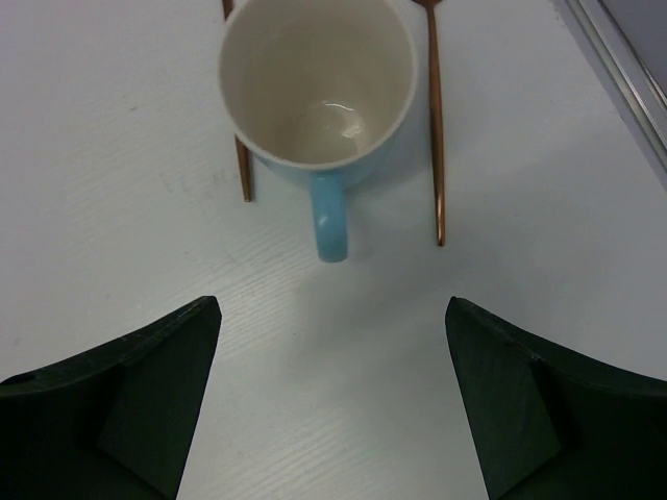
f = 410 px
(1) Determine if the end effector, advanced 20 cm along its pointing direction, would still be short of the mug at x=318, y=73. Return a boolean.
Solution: False
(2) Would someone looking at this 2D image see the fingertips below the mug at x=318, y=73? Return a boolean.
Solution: True
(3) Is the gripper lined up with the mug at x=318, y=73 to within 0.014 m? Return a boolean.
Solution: False
